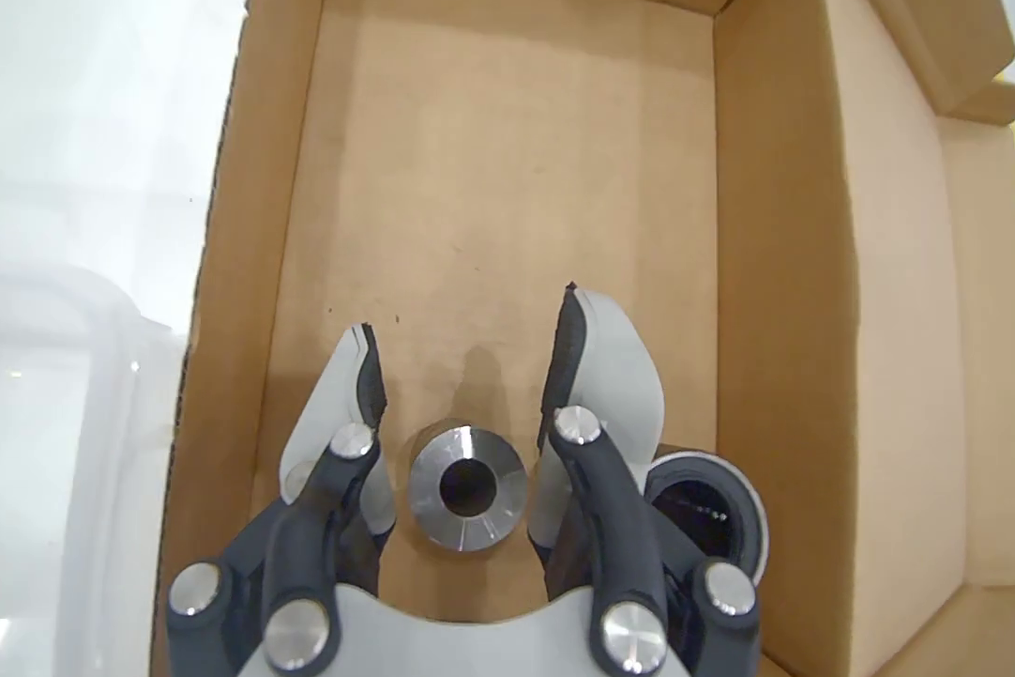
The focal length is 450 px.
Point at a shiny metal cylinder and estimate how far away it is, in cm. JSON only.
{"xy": [466, 495], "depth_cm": 14.6}
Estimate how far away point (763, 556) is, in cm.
13.1
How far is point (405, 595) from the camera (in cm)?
18.0
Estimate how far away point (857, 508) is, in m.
0.145
